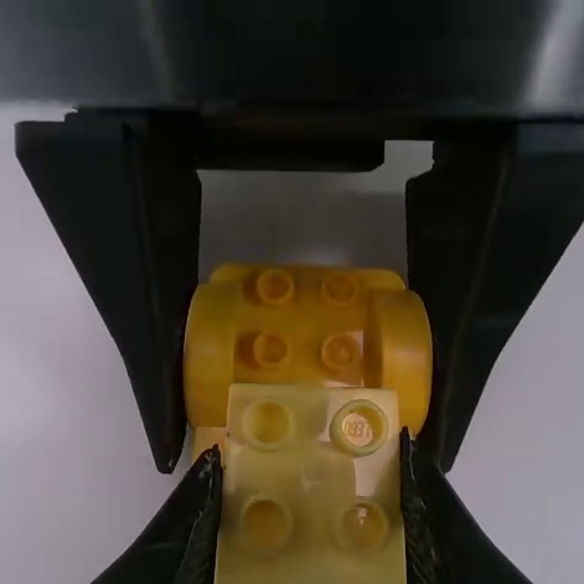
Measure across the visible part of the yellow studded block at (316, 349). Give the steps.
Actual size ~ 5.3 cm
Opposite edges: (184, 362), (429, 338)
Size in the image = sqrt((429 - 184)**2 + (362 - 338)**2) = 246 px
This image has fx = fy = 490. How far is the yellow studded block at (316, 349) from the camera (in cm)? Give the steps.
Depth = focal length * actual size / size in the image = 490 * 5.3 / 246 = 10.6 cm
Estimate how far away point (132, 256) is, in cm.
8.9
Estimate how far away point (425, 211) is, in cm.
12.8
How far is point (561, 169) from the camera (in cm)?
8.3
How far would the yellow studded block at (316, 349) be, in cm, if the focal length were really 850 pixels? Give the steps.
Depth = focal length * actual size / size in the image = 850 * 5.3 / 246 = 18.3 cm
